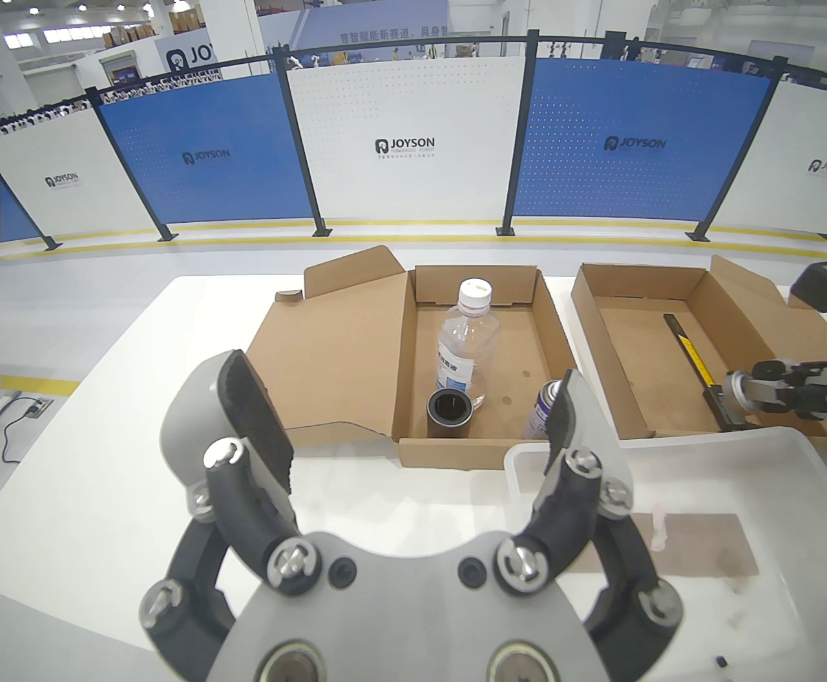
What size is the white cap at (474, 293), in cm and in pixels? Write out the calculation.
True size ≈ 3.4 cm
Edge pixels: (473, 314), (476, 278)
Size in pixels = √((476 - 473)² + (314 - 278)²) = 36 px
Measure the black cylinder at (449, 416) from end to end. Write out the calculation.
True size ≈ 5.4 cm
Edge pixels: (449, 388), (449, 437)
Size in pixels = 437 - 388 = 49 px
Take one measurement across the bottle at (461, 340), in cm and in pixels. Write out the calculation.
True size ≈ 6.0 cm
Edge pixels: (439, 335), (495, 348)
Size in pixels = √((495 - 439)² + (348 - 335)²) = 57 px
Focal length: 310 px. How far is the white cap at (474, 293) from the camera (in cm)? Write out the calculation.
Depth = focal length × true size / size in pixels = 310 × 3.4 / 36 = 29.3 cm
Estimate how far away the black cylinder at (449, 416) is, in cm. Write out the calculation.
Depth = focal length × true size / size in pixels = 310 × 5.4 / 49 = 34.2 cm
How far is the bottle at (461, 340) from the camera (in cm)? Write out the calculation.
Depth = focal length × true size / size in pixels = 310 × 6.0 / 57 = 32.6 cm
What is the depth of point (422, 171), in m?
2.148
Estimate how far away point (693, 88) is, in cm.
158.2
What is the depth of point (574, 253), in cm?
206.6
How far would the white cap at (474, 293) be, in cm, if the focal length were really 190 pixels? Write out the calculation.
Depth = focal length × true size / size in pixels = 190 × 3.4 / 36 = 17.9 cm
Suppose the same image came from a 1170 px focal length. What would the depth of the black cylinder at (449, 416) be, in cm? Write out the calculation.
Depth = focal length × true size / size in pixels = 1170 × 5.4 / 49 = 128.9 cm
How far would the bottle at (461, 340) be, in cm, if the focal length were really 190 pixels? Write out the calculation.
Depth = focal length × true size / size in pixels = 190 × 6.0 / 57 = 20.0 cm
